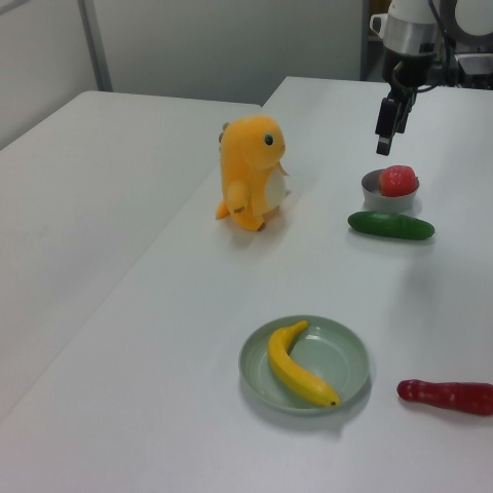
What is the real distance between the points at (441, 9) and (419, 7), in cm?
7.6
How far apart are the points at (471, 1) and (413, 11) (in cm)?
12.7
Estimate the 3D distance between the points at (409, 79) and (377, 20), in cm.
11.3
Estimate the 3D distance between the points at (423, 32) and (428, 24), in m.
0.014
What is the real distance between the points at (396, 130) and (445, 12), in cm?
30.5
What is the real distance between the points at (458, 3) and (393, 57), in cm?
17.5
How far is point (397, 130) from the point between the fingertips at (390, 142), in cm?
4.3
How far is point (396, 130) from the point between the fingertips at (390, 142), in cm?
4.4
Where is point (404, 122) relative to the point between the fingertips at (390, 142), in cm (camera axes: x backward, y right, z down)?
-1.6, 2.7, -3.7
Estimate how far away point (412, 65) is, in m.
0.963
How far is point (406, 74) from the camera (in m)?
0.973
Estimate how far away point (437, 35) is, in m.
0.938
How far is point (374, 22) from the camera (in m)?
1.013
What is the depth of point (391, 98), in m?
0.997
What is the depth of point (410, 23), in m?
0.925
